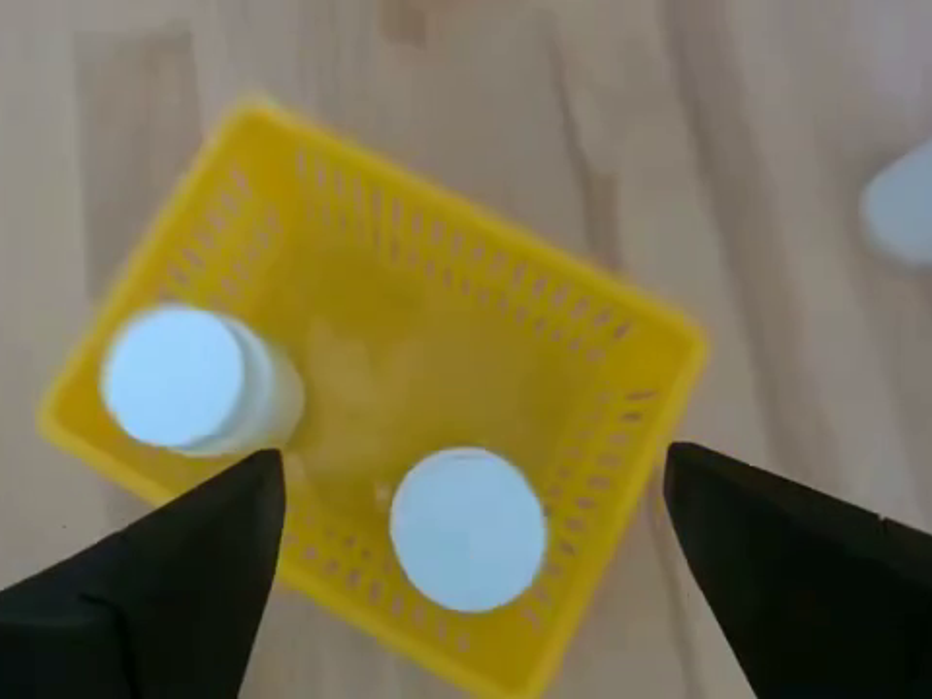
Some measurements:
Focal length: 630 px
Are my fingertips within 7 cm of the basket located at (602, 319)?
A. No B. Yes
A
